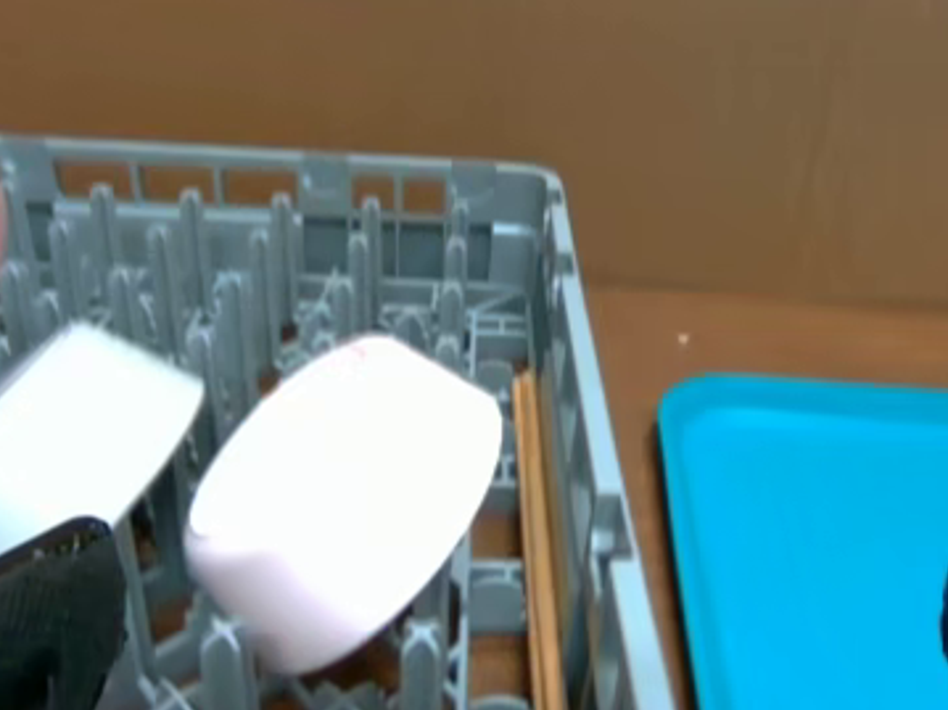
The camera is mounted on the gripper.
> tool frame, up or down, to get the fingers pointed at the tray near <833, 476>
down
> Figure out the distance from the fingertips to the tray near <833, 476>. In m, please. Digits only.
0.393
